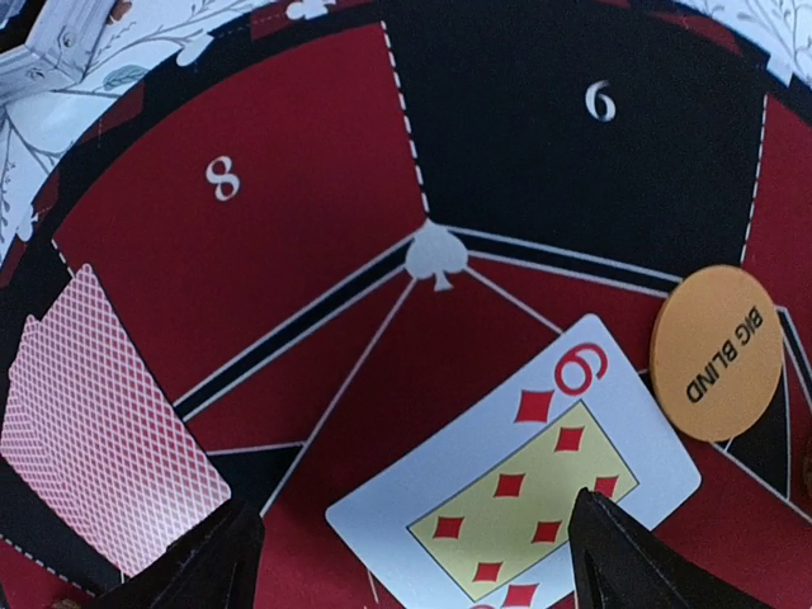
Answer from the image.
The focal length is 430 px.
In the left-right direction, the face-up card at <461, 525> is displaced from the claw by 1.2 cm to the right.
